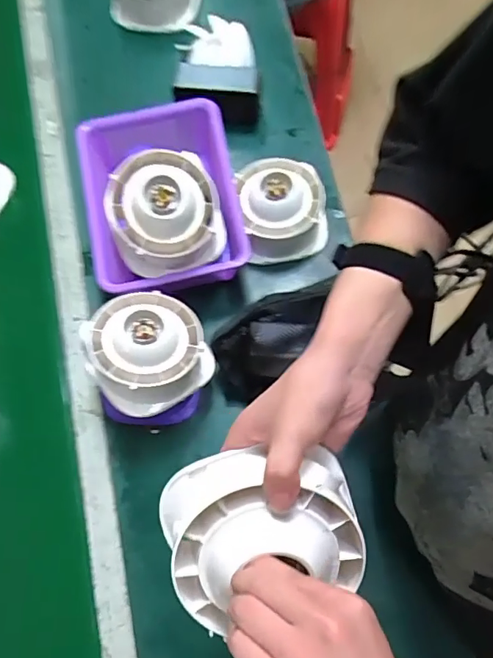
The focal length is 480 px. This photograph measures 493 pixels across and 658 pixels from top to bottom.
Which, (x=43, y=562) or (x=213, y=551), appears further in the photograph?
(x=43, y=562)

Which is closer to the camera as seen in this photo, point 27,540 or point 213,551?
point 213,551

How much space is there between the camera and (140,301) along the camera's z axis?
0.601 meters

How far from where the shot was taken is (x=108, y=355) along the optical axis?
1.813 feet

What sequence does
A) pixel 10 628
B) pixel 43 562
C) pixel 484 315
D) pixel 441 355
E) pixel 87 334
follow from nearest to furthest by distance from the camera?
pixel 484 315 < pixel 441 355 < pixel 87 334 < pixel 10 628 < pixel 43 562

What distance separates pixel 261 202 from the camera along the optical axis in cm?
70.8

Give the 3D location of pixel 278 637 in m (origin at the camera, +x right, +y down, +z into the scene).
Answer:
(0.016, 0.154, 0.210)

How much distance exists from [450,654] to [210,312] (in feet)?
1.724

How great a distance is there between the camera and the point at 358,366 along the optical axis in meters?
0.314

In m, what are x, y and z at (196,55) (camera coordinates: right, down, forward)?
(-0.075, -0.400, 0.884)

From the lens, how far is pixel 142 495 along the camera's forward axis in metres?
0.589

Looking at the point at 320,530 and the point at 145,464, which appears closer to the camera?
the point at 320,530

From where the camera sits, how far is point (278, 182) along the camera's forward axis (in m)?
0.716

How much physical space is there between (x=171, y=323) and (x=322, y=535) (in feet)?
1.129

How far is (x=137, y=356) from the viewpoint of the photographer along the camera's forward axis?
55.2 cm

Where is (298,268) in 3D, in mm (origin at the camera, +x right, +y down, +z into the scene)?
(77, -75, 740)

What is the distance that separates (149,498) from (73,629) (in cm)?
31.5

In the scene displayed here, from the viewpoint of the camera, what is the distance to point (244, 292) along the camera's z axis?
721 millimetres

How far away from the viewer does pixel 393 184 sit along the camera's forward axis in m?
0.374

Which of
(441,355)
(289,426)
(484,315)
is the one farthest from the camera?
(441,355)

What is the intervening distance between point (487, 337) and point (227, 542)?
0.692 ft

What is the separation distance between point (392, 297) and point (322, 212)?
41.8 centimetres

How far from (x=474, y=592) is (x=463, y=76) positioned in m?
0.372
